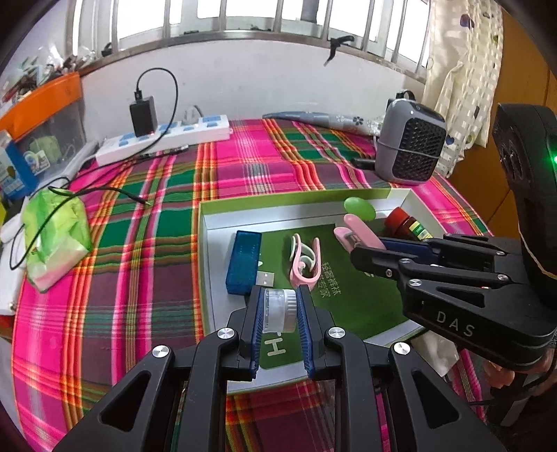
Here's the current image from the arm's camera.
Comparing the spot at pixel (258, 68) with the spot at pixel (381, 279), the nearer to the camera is the spot at pixel (381, 279).
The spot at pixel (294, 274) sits 15 cm from the camera.
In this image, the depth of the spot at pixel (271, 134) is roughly 36 cm.
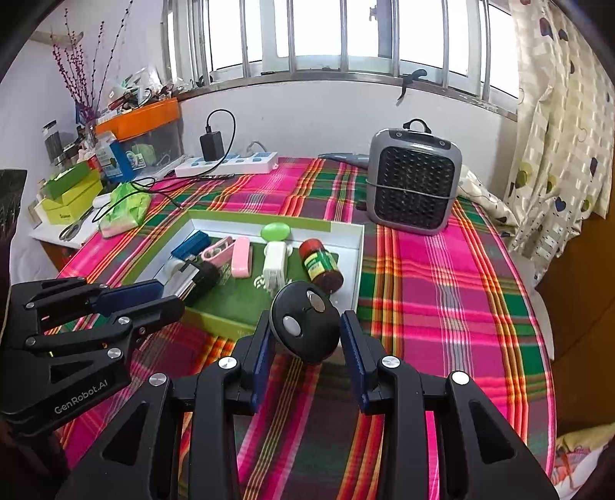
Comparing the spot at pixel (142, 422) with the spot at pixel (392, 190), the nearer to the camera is the spot at pixel (142, 422).
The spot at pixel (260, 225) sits 29 cm from the camera.
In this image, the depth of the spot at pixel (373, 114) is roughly 53 cm.
